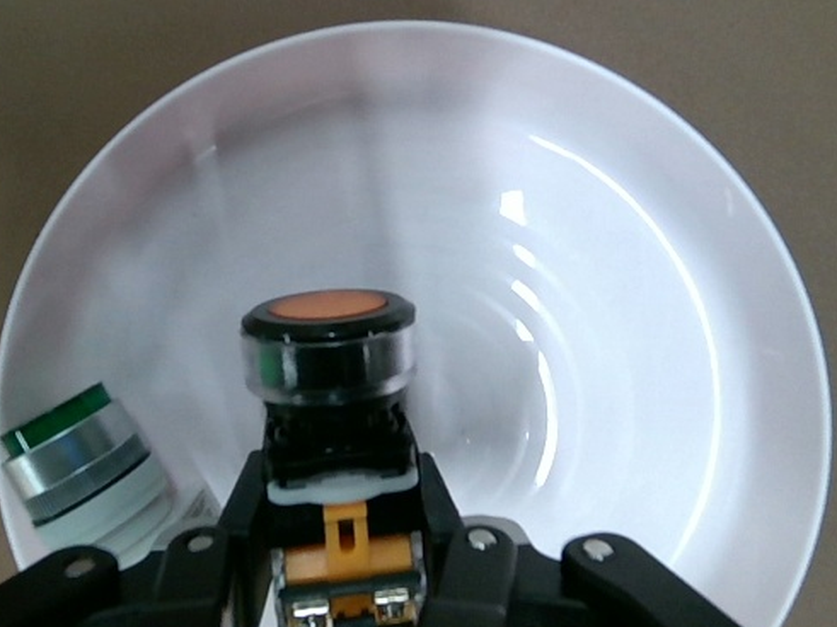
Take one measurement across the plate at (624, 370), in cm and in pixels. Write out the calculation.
Real size ~ 16.9 cm
Edges: (70, 188), (825, 386)
Apparent size = sqrt((825 - 70)**2 + (386 - 188)**2) = 781 px
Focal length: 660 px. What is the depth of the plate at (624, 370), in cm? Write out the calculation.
Depth = focal length * real size / apparent size = 660 * 16.9 / 781 = 14.3 cm
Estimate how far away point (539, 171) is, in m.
0.150
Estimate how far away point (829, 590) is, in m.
0.166
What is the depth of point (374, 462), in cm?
12.4
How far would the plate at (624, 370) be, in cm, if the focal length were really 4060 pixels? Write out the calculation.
Depth = focal length * real size / apparent size = 4060 * 16.9 / 781 = 87.9 cm
